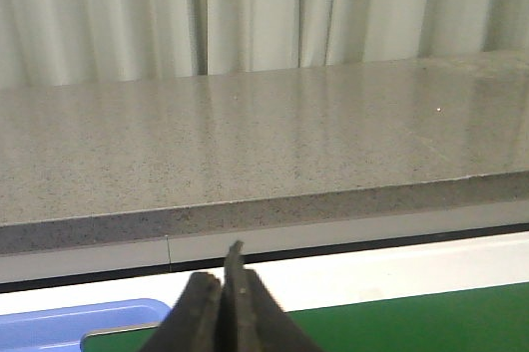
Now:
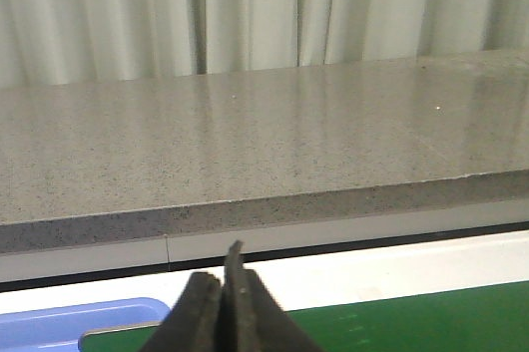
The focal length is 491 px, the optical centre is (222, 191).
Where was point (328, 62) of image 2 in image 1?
[329, 63]
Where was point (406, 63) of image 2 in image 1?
[407, 64]
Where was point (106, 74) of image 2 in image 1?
[107, 75]
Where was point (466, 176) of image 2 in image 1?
[467, 177]
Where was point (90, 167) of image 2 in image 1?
[91, 167]
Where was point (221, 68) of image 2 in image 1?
[222, 69]
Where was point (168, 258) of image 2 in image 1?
[169, 259]
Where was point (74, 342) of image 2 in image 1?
[76, 343]
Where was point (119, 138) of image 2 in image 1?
[120, 139]
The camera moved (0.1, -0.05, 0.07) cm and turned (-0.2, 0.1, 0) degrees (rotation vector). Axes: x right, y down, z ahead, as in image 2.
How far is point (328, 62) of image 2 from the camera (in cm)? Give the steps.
In image 1: (329, 63)
Lens distortion: small
Without the rotation = (329, 63) rotated by (0.2, -0.1, 0) degrees = (328, 61)
Parallax in y = 61 − 62 = -1 px, too small to triangulate
Depth ≈ 116.0 cm
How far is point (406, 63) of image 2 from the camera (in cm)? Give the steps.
In image 1: (407, 64)
Lens distortion: small
Without the rotation = (407, 64) rotated by (0.2, -0.1, 0) degrees = (406, 62)
Parallax in y = 62 − 63 = -1 px, too small to triangulate
Depth ≈ 113.1 cm
